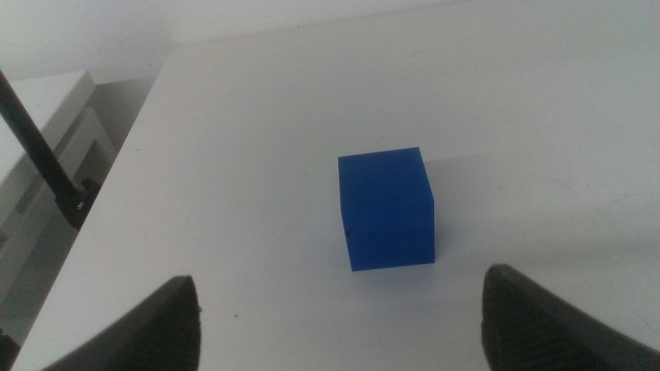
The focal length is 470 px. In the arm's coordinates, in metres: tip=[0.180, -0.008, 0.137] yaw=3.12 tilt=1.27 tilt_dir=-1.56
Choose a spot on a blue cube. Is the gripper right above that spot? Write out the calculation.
Blue cube: at (384, 209)
Where the gripper would land: below the picture
Gap right in the picture ≈ 0.018 m
Gap up in the picture ≈ 0.100 m
Picture right, in the arm's axes = (cos(yaw), sin(yaw)) = (cos(3.12), sin(3.12)) = (-1.000, 0.022)
Picture up, in the arm's axes = (-sin(yaw), cos(yaw)) = (-0.022, -1.000)
Move = gap right × picture right + gap up × picture up = 0.018 × (-1.000, 0.022) + 0.100 × (-0.022, -1.000) = (-0.020, -0.100) m
Target = tip + move = (0.180, -0.008) + (-0.020, -0.100) = (0.160, -0.108) m
Length of the move = √((-0.020)² + (-0.100)²) = 0.102 m
Lined up (within 0.02 m)? 0.102 ≥ 0.02, so no
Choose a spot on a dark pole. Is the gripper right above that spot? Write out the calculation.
Dark pole: at (40, 155)
Where the gripper would land: below the picture
Gap right in the picture ≈ -0.276 m
Gap up in the picture ≈ 0.278 m
Picture right, in the arm's axes = (cos(yaw), sin(yaw)) = (cos(3.12), sin(3.12)) = (-1.000, 0.022)
Picture up, in the arm's axes = (-sin(yaw), cos(yaw)) = (-0.022, -1.000)
Move = gap right × picture right + gap up × picture up = -0.276 × (-1.000, 0.022) + 0.278 × (-0.022, -1.000) = (0.270, -0.284) m
Target = tip + move = (0.180, -0.008) + (0.270, -0.284) = (0.450, -0.292) m
Length of the move = √(0.270² + (-0.284)²) = 0.392 m
Lined up (within 0.02 m)? 0.392 ≥ 0.02, so no
